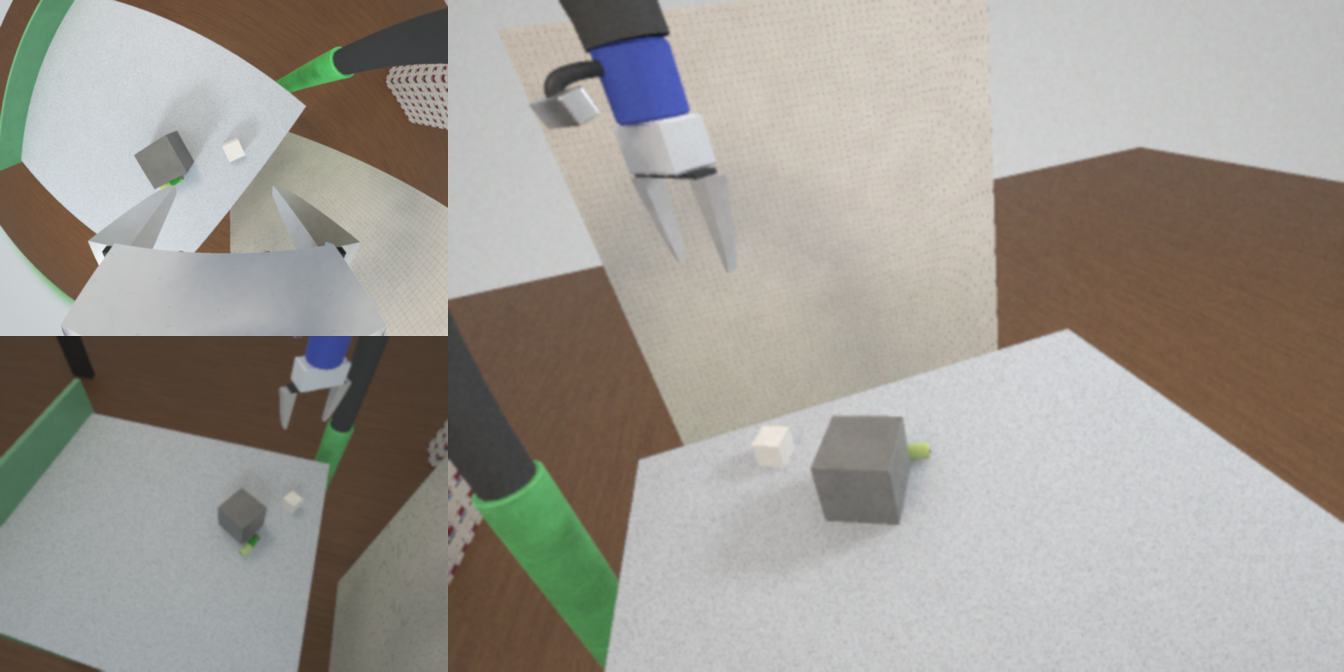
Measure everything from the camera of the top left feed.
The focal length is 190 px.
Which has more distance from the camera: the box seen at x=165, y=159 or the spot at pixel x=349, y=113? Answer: spot at pixel x=349, y=113
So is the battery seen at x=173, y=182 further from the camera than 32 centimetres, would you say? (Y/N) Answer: Y
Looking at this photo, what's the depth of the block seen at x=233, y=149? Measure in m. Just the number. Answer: 0.431
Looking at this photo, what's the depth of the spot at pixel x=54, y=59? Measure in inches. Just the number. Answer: 15.1
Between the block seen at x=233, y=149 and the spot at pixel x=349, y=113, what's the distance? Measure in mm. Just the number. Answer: 1384
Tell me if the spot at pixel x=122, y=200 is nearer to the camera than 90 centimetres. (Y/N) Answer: Y
